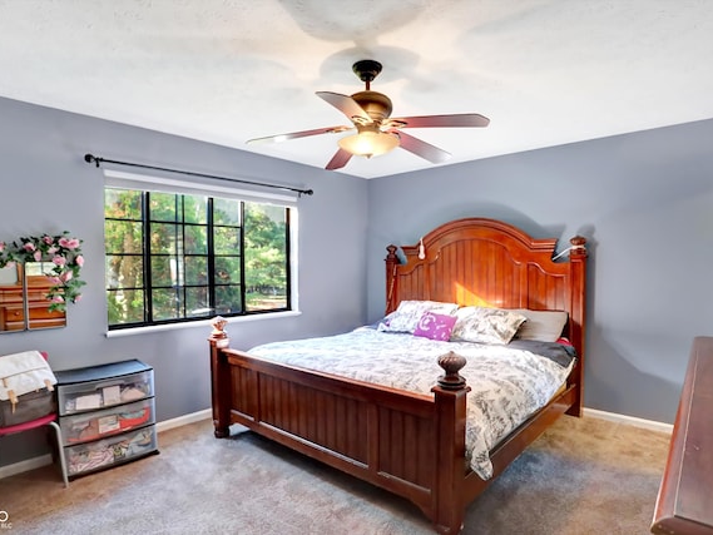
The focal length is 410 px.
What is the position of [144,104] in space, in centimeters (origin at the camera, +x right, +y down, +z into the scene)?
(-142, -110, 283)

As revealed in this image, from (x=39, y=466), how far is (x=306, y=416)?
6.08 feet

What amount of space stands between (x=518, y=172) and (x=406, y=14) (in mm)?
2571

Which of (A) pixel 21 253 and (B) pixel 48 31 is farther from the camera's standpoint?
(A) pixel 21 253

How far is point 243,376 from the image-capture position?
3085 millimetres

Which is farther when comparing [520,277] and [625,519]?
[520,277]

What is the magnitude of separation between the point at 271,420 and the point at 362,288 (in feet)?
8.19

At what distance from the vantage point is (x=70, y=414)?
2637 millimetres

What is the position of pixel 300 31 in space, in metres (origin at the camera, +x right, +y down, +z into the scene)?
(-0.26, -1.08, 1.90)

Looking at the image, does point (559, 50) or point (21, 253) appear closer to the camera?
point (559, 50)

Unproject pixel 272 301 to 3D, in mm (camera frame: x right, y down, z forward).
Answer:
(-877, 356, 4365)

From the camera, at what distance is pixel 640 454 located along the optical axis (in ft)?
9.09

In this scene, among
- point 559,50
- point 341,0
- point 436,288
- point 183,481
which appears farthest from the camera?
point 436,288

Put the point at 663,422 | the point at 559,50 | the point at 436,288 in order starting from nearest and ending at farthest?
the point at 559,50, the point at 663,422, the point at 436,288

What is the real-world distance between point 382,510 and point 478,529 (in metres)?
0.50

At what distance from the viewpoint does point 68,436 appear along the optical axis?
8.63ft

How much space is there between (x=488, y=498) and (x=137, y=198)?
3.33 metres

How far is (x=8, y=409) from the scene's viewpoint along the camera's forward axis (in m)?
2.41

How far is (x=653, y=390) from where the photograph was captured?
10.5ft

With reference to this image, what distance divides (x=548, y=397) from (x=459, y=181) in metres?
2.45

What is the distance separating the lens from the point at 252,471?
2666mm

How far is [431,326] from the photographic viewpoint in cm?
361

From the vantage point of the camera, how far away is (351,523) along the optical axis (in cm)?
212
